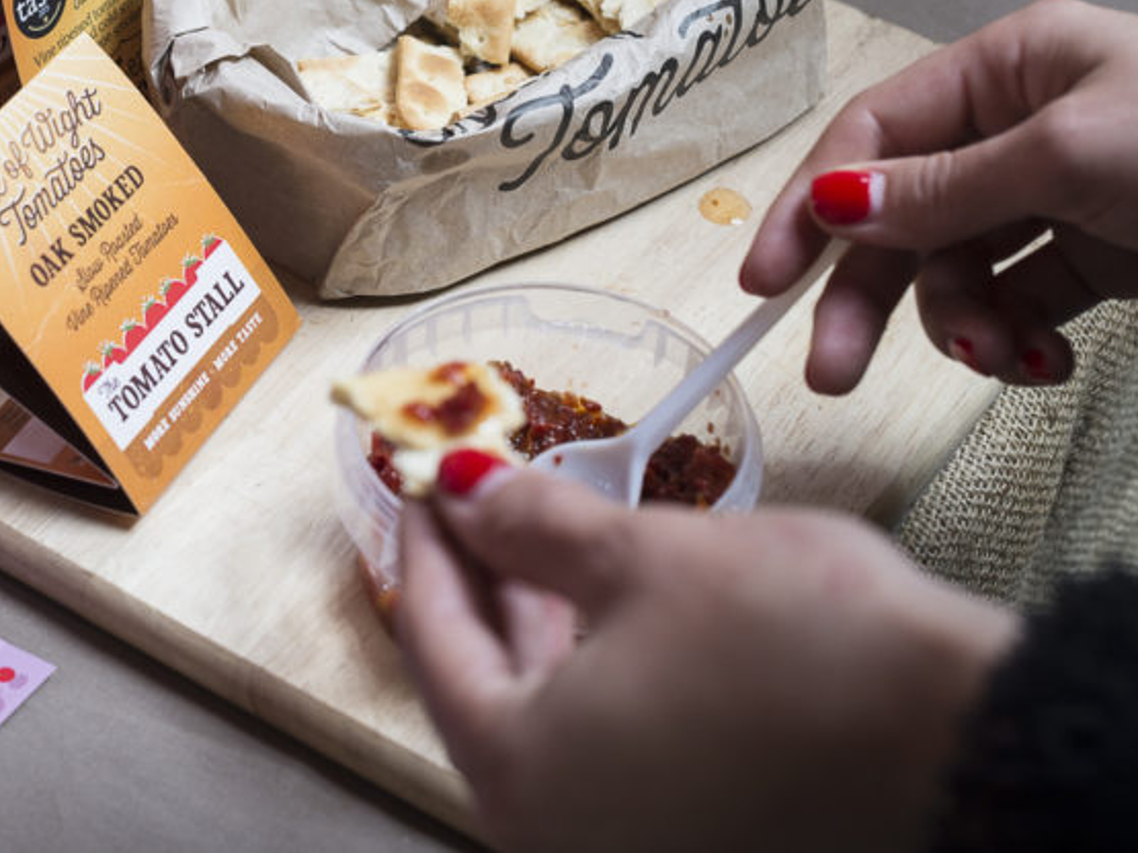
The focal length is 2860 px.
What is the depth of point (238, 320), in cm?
84.6
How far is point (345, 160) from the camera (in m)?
0.83
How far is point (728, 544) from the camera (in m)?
0.62
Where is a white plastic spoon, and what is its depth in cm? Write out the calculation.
Location: (675, 409)
Endpoints: (577, 480), (841, 249)
Span in pixels = √((841 − 577)² + (480 − 249)²) = 351 px
Actual span ≈ 9.4 cm
Distance = focal length × actual span ÷ span in pixels = 2860 × 9.4 ÷ 351 = 76.6 cm
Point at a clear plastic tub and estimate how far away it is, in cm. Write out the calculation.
Location: (552, 359)
Endpoints: (339, 439), (708, 347)
Span in pixels = √((708 − 339)² + (439 − 347)²) = 380 px
Actual span ≈ 11.2 cm
Distance = focal length × actual span ÷ span in pixels = 2860 × 11.2 ÷ 380 = 84.3 cm
